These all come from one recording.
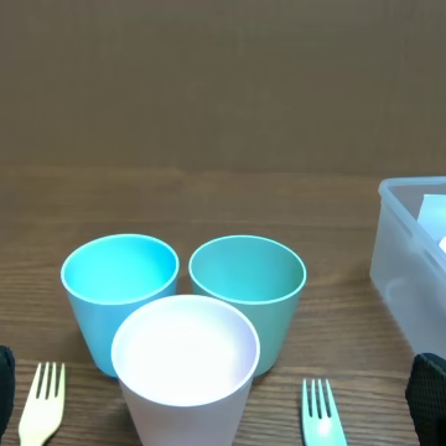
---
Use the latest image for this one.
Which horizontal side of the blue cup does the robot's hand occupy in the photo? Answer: right
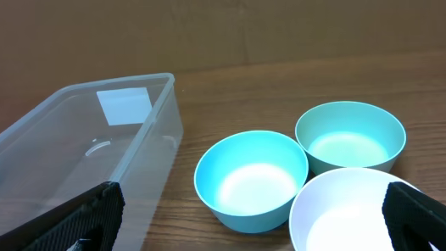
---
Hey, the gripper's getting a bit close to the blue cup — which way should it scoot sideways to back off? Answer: left
